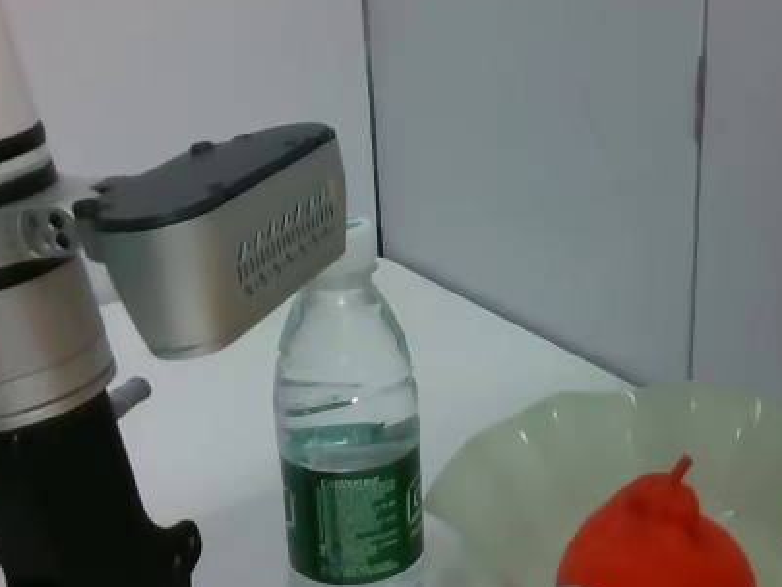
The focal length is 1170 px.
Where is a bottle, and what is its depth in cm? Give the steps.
Position in the image: (345, 382)
Opposite edges: (278, 430), (417, 423)
Size in pixels = sqrt((417 - 278)^2 + (430 - 423)^2) = 139 px
Physical size ≈ 5.7 cm
Distance from the camera = focal length * physical size / size in pixels = 1170 * 5.7 / 139 = 48.0 cm
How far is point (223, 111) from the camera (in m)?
0.924
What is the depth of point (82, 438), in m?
0.365
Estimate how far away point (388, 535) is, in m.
0.489
